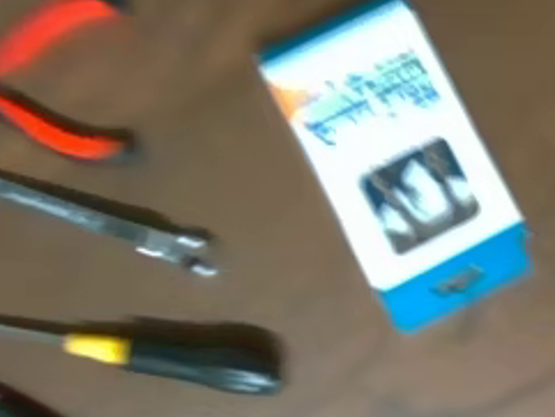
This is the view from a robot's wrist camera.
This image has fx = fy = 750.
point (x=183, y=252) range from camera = 36.8 cm
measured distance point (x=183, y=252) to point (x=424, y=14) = 16.8 cm
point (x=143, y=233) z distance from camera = 36.7 cm
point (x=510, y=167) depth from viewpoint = 36.3 cm
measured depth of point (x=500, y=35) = 36.9 cm
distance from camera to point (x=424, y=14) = 37.4 cm
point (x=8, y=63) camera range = 38.8 cm
